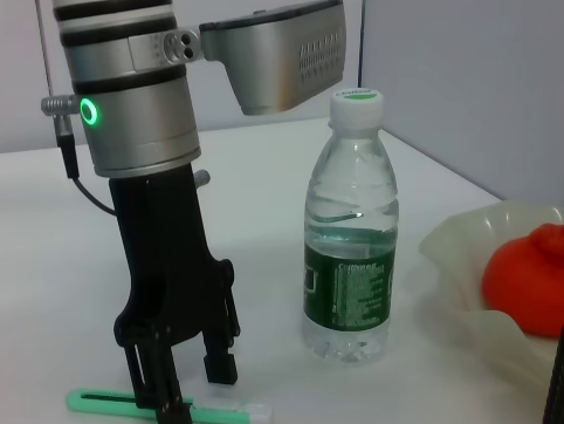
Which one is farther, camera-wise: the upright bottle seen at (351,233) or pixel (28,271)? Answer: pixel (28,271)
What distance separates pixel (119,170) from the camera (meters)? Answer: around 0.343 m
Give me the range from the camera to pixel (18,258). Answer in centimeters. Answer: around 60.5 cm
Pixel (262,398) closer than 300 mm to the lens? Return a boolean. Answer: false
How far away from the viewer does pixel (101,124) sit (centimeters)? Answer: around 33.8 cm
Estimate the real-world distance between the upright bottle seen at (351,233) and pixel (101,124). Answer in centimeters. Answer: around 16.8 cm
